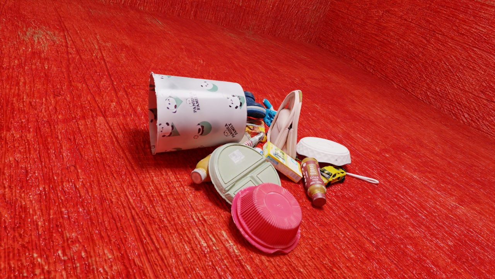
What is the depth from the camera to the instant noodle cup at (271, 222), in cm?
85.5
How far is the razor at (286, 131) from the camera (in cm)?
138.3
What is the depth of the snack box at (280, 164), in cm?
113.0
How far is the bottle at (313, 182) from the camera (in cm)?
108.8
